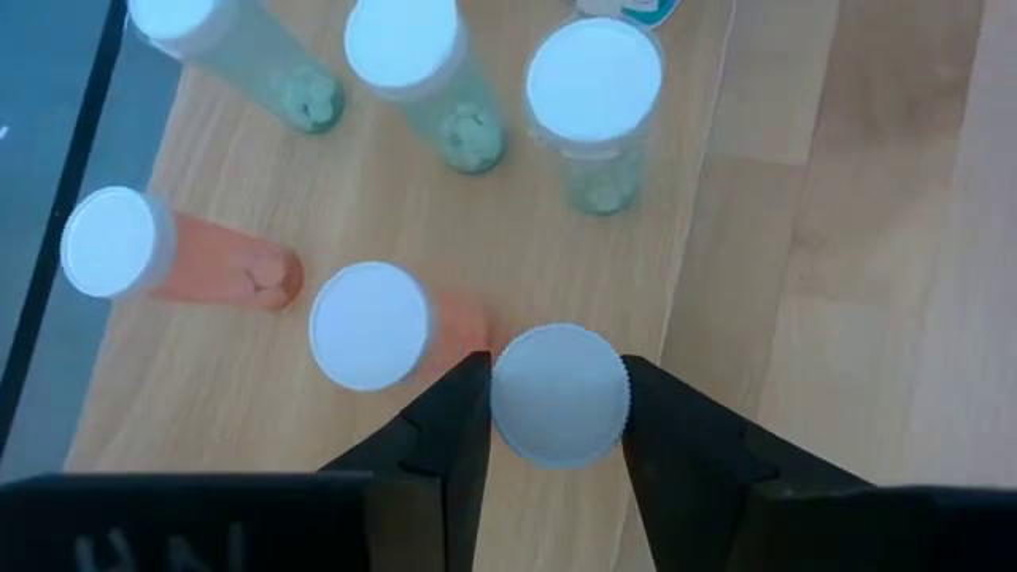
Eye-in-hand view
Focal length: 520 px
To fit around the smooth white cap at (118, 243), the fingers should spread 1.0 inches.
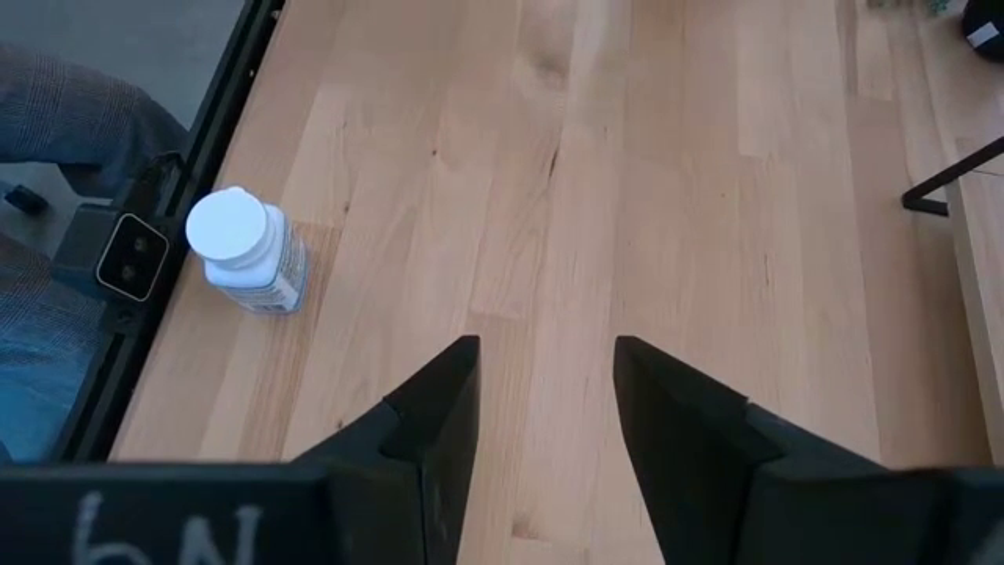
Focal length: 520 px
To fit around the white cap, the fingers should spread 1.5 inches.
